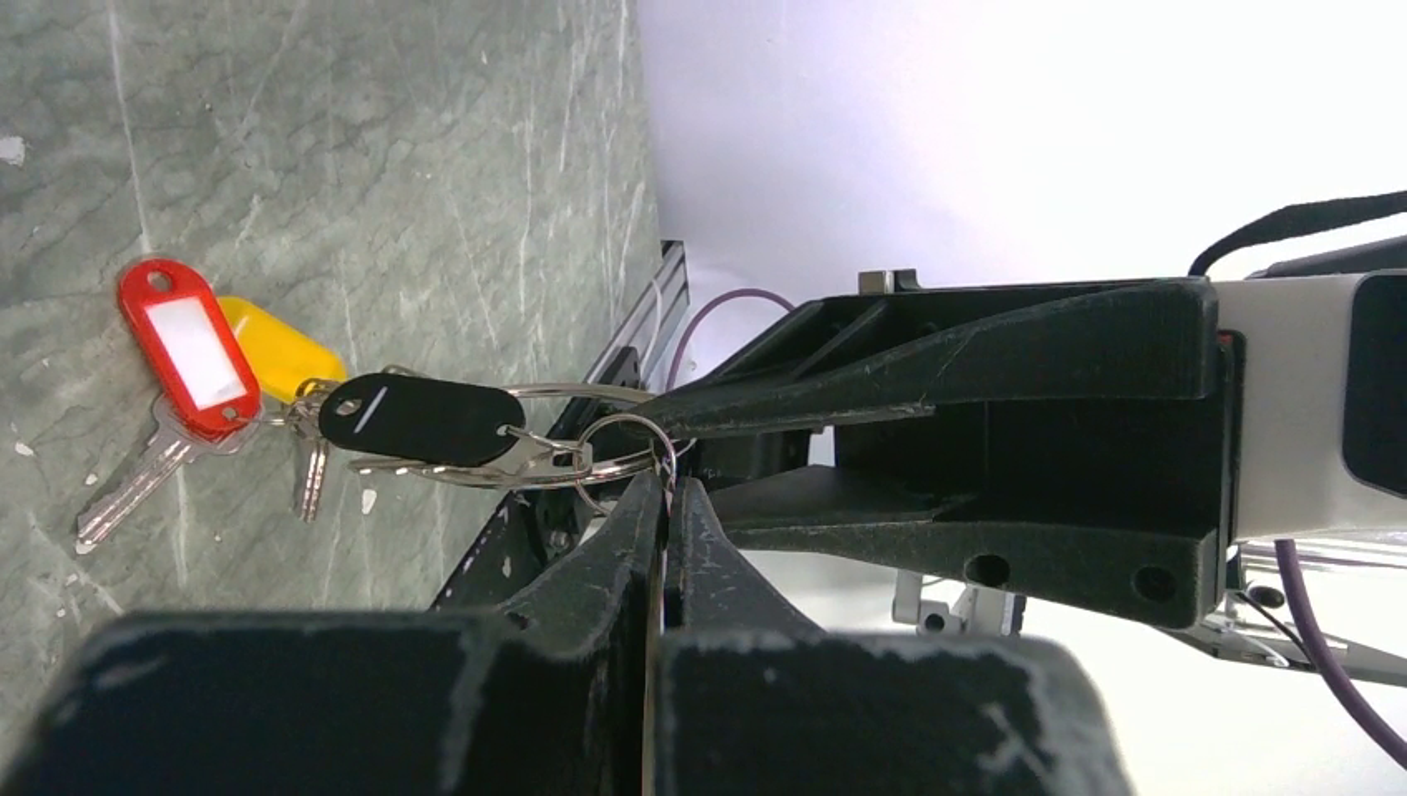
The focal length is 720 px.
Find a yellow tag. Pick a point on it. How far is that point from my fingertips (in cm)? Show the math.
Where the fingertips would meet: at (672, 486), depth: about 14.9 cm
Yellow tag: at (286, 349), depth: about 22.1 cm
Ahead = object depth - fingertip depth = 22.1 - 14.9 = 7.2 cm
Right of the fingertips: about -12.3 cm
Down from the fingertips: about -3.4 cm
Straight-line distance = sqrt(ahead^2 + right^2 + down^2) = sqrt(7.2^2 + (-12.3)^2 + (-3.4)^2) = 14.7 cm
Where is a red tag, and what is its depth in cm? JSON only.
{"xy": [188, 345], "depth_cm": 19.3}
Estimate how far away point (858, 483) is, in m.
0.187
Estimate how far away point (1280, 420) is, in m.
0.149
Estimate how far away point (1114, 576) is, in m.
0.151
